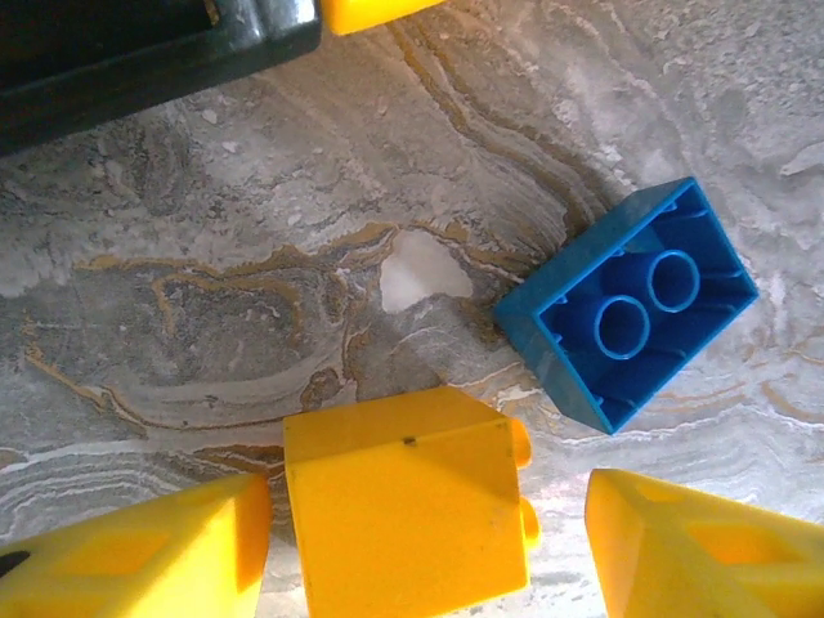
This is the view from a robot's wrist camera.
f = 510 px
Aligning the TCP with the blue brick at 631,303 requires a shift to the right.
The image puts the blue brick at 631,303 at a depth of 10 cm.
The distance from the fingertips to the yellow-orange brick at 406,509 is 1 cm.
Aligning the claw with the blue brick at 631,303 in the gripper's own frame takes 4 cm right and 3 cm up.
